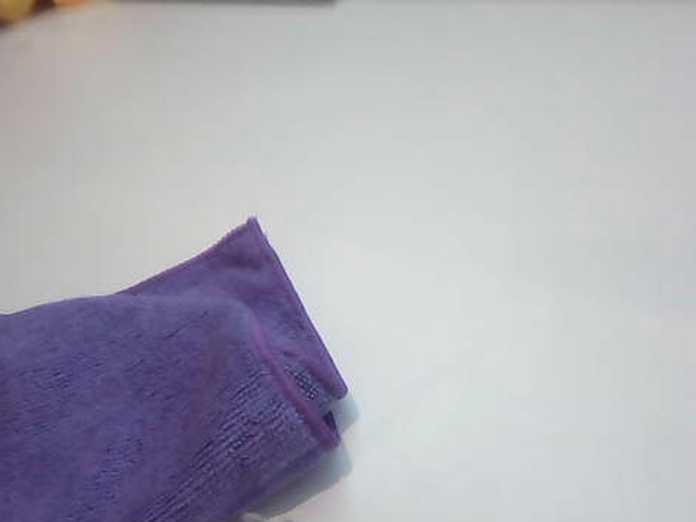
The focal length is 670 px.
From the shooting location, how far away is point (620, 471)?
0.22m

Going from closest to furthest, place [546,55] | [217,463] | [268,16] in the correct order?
[217,463] < [546,55] < [268,16]

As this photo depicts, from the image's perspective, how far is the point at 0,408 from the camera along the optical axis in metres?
0.25

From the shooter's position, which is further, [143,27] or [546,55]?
[143,27]

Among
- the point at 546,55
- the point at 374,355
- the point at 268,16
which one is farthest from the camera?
the point at 268,16

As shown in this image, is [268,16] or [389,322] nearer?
[389,322]

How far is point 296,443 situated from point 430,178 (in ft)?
0.66

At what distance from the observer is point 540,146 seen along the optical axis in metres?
0.39

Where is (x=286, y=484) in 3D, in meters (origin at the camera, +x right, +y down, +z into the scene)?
(-0.021, 0.076, 0.226)

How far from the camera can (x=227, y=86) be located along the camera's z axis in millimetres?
544

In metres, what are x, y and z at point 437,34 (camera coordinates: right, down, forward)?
(0.074, -0.186, 0.555)

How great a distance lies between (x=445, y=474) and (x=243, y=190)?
23.1 cm

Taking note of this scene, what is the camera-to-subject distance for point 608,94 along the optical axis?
1.385 ft

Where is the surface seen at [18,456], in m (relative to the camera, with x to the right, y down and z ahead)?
(-0.117, 0.070, 0.237)

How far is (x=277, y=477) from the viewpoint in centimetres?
22.0

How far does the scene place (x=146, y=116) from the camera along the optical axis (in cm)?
51.9

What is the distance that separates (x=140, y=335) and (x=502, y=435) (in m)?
0.15

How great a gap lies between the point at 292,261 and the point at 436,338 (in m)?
0.09

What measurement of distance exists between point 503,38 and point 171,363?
1.272ft

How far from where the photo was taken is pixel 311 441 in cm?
22.1

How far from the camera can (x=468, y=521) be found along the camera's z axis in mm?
210

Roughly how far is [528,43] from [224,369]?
381 mm
